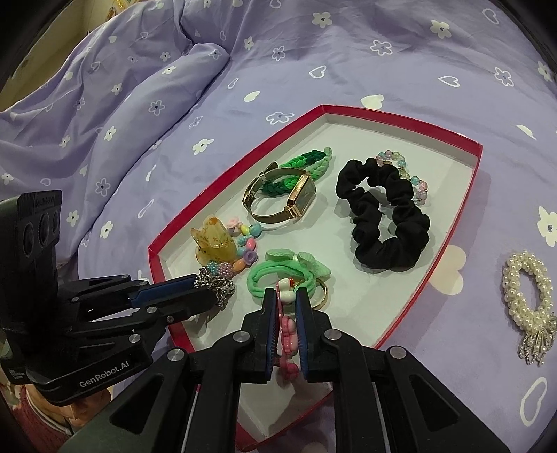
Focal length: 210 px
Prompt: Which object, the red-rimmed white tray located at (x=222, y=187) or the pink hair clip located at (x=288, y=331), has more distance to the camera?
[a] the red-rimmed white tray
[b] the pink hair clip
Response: [a] the red-rimmed white tray

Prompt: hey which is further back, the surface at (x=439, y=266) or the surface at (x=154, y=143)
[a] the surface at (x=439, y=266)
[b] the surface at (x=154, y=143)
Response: [b] the surface at (x=154, y=143)

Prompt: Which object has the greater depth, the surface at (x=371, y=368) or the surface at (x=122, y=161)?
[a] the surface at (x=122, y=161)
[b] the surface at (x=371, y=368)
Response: [a] the surface at (x=122, y=161)

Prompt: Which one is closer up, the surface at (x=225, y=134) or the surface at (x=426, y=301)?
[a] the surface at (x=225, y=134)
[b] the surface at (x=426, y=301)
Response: [b] the surface at (x=426, y=301)

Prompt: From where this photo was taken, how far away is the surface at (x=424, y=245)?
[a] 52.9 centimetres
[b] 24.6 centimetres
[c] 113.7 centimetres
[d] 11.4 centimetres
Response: [d] 11.4 centimetres

